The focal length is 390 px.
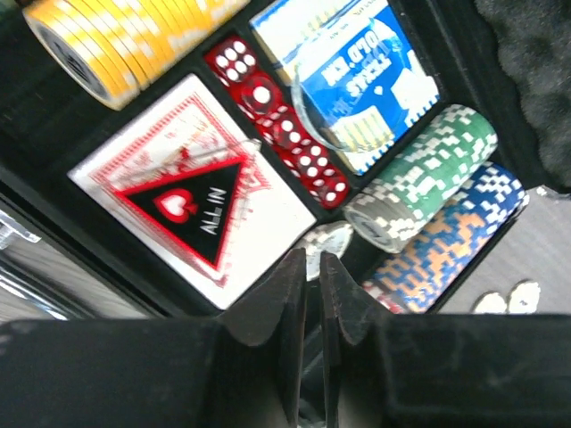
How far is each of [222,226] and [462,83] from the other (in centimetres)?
14.5

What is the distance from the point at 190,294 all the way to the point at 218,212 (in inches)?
1.66

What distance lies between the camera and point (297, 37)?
0.562 feet

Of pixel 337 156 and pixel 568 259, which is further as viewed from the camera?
pixel 568 259

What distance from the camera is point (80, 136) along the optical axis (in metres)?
0.16

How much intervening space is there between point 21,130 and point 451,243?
0.21m

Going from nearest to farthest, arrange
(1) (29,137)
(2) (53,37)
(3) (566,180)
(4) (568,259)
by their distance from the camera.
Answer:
(2) (53,37), (1) (29,137), (3) (566,180), (4) (568,259)

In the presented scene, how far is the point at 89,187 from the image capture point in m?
0.16

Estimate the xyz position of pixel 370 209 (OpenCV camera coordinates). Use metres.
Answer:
(0.044, -0.003, 0.195)

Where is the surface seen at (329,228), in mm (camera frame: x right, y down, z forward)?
(23, 8, 198)

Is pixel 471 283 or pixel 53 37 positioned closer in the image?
pixel 53 37

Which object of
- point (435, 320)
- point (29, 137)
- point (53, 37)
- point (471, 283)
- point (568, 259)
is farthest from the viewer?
point (568, 259)

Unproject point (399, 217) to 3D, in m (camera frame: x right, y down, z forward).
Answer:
(0.058, 0.002, 0.193)

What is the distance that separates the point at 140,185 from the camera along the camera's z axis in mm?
161

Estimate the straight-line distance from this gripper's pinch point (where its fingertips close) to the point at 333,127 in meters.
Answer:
0.07

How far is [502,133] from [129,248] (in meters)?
0.21

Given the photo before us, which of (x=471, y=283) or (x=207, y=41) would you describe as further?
(x=471, y=283)

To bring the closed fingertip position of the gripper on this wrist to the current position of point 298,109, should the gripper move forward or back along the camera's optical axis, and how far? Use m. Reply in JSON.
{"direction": "forward", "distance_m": 0.031}

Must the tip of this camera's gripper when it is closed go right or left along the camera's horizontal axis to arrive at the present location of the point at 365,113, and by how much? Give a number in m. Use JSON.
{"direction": "right", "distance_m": 0.030}

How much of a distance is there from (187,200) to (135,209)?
2.1 cm

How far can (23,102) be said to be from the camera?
156 millimetres

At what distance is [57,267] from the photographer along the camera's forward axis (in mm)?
188

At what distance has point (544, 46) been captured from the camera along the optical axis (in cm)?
18.1

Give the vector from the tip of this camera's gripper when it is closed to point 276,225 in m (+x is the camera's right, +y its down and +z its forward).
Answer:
(-0.014, -0.013, 0.044)

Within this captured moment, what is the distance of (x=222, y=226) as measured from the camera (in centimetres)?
17.7

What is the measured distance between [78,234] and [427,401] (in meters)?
0.15

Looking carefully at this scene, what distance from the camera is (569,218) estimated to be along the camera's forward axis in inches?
12.64
